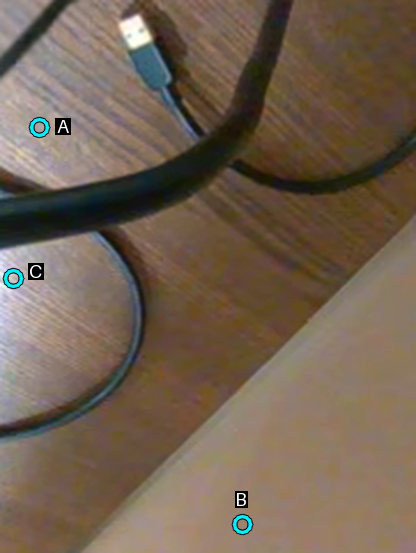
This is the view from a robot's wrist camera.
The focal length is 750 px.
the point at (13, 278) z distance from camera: 35.6cm
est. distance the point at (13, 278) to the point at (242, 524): 15.9cm
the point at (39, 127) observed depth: 32.3cm
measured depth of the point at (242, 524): 35.5cm
